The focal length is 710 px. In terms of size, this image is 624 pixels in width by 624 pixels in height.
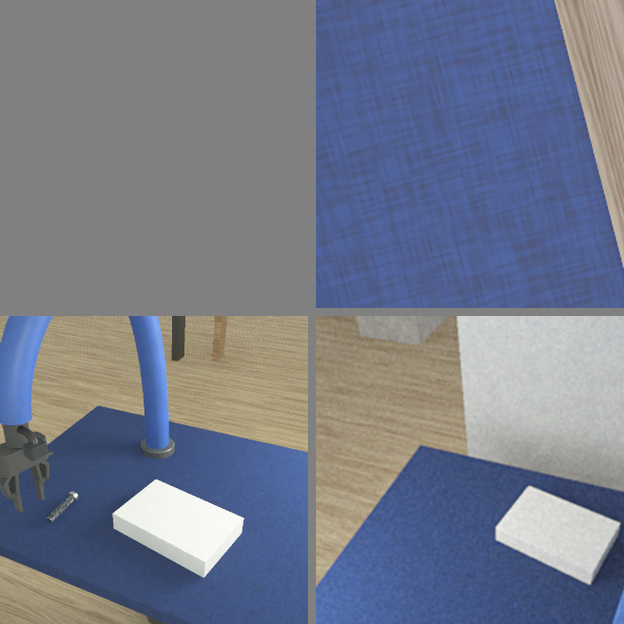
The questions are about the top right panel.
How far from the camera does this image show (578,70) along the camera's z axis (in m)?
0.925

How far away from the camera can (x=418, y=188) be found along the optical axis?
220 millimetres

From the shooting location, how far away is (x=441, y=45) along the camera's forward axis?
217 millimetres

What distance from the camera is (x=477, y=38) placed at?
0.217m

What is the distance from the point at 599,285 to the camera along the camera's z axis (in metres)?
0.224

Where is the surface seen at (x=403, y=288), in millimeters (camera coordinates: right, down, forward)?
(-21, 42, 222)

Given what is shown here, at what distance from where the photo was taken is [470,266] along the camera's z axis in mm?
222

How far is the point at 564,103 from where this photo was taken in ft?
0.720

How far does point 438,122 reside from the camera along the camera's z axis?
0.219 m

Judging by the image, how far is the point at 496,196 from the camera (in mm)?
221
